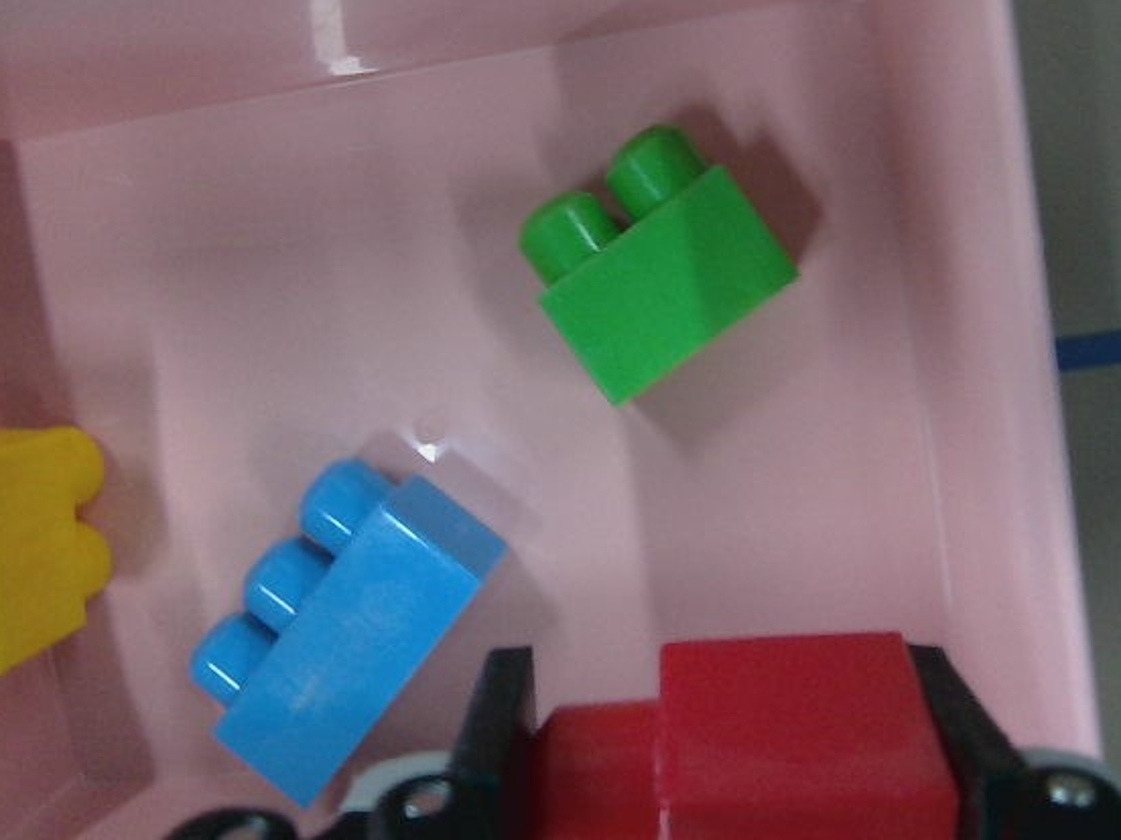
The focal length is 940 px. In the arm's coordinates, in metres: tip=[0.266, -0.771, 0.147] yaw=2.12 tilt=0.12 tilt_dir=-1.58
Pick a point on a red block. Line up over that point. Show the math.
Red block: at (780, 731)
Where the gripper would land: (713, 692)
Error right in the image: about 0.010 m
Error up in the image: about 0.008 m (measured in the arm's xy plane; from this camera angle, the point appears below the landing spot)
Image right, in the arm's axes = (cos(yaw), sin(yaw)) = (cos(2.12), sin(2.12)) = (-0.522, 0.853)
Image up, in the arm's axes = (-sin(yaw), cos(yaw)) = (-0.853, -0.522)
Move = error right * image right + error up * image up = 0.010 * (-0.522, 0.853) + 0.008 * (-0.853, -0.522) = (-0.012, 0.004) m
Target = tip + move = (0.266, -0.771) + (-0.012, 0.004) = (0.254, -0.767) m
Length of the move = sqrt((-0.012)^2 + 0.004^2) = 0.013 m
Lined up before the move (within 0.02 m)? 0.013 < 0.02, so yes
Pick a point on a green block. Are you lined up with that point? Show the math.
Green block: at (663, 283)
Where the gripper would land: (713, 692)
Error right in the image: about -0.016 m
Error up in the image: about 0.072 m
Image right, in the arm's axes = (cos(yaw), sin(yaw)) = (cos(2.12), sin(2.12)) = (-0.522, 0.853)
Image up, in the arm's axes = (-sin(yaw), cos(yaw)) = (-0.853, -0.522)
Move = error right * image right + error up * image up = -0.016 * (-0.522, 0.853) + 0.072 * (-0.853, -0.522) = (-0.053, -0.051) m
Target = tip + move = (0.266, -0.771) + (-0.053, -0.051) = (0.213, -0.822) m
Length of the move = sqrt((-0.053)^2 + (-0.051)^2) = 0.074 m
Lined up (within 0.02 m)? 0.074 >= 0.02, so no
